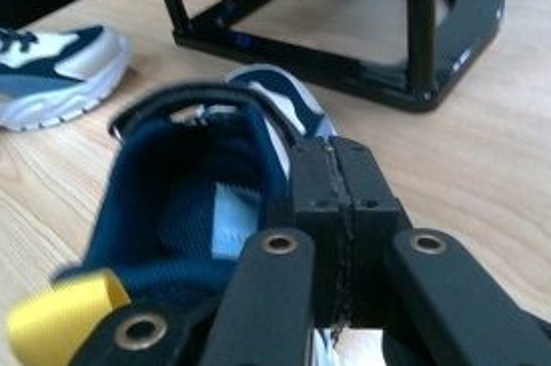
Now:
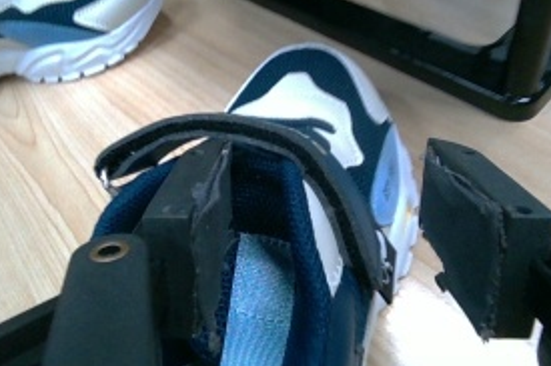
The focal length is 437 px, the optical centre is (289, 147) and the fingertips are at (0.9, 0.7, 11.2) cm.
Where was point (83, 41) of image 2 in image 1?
[63, 89]
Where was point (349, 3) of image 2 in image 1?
[289, 45]
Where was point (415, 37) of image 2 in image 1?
[341, 63]
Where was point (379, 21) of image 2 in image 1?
[313, 55]
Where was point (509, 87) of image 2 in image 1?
[414, 87]
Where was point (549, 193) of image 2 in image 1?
[453, 159]
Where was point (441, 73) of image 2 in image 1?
[363, 85]
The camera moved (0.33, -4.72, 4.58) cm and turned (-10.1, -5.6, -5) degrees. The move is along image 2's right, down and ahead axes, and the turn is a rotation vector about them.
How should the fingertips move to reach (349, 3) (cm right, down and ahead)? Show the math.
In image 1: (289, 45)
Lens distortion: small
With the camera's turn undone = (289, 45) rotated by (10.1, 5.6, 5) degrees = (346, -39)
Shift in y = -39 - 3 = -42 px
Pixels from centre = -39 - 147 = -186 px
Depth = (focal length · move down - pixels from centre · move ahead) / shift = (437 · (-4.72) - (-186) · 4.58) / (-42) = (-2062.64 - (-851.88)) / (-42) = -1210.76 / (-42) = 28.8 cm
Right of the camera = (x - centre x) · depth / focal length = (349 - 289) · 28.8 / 437 = 4.0 cm
Down from the camera = (y - centre y) · depth / focal length = (3 - 147) · 28.8 / 437 = -9.5 cm
From the fingertips = (right, down, depth) - fingertips = (4.0, -9.5, 28.8) - (0.9, 0.7, 11.2) = (3.1, -10.2, 17.6) cm
Between the fingers? no
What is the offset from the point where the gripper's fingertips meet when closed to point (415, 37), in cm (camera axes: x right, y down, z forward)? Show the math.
In image 1: (341, 63)
Lens distortion: small
With the camera's turn undone = (341, 63) rotated by (10.1, 5.6, 5) degrees = (400, -16)
Shift in y = -16 - 37 = -53 px
Pixels from centre = -16 - 147 = -163 px
Depth = (focal length · move down - pixels from centre · move ahead) / shift = (437 · (-4.72) - (-163) · 4.58) / (-53) = (-2062.64 - (-746.54)) / (-53) = -1316.1 / (-53) = 24.8 cm
Right of the camera = (x - centre x) · depth / focal length = (415 - 289) · 24.8 / 437 = 7.2 cm
Down from the camera = (y - centre y) · depth / focal length = (37 - 147) · 24.8 / 437 = -6.2 cm
From the fingertips = (right, down, depth) - fingertips = (7.2, -6.2, 24.8) - (0.9, 0.7, 11.2) = (6.3, -6.9, 13.6) cm
Between the fingers? no
